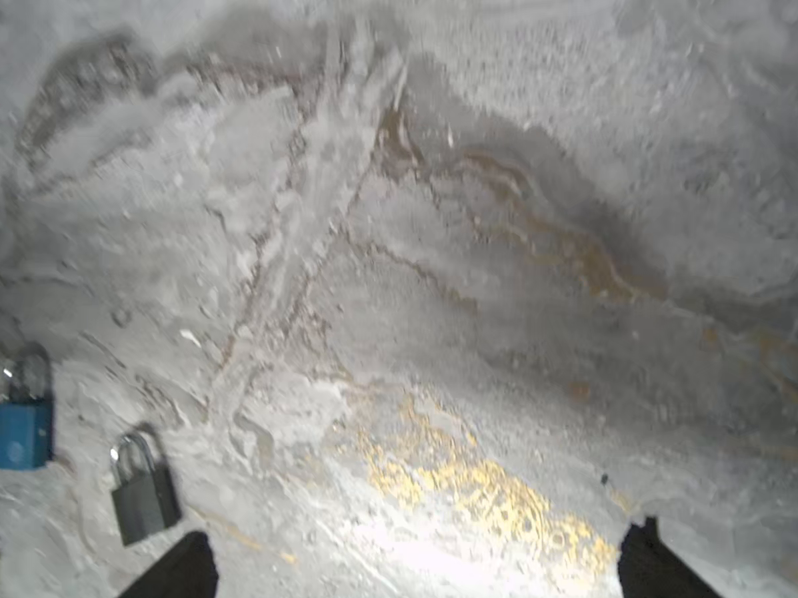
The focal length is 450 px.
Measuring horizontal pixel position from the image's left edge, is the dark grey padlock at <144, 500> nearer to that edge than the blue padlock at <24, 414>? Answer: no
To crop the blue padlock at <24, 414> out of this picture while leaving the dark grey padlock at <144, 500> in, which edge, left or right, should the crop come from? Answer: left
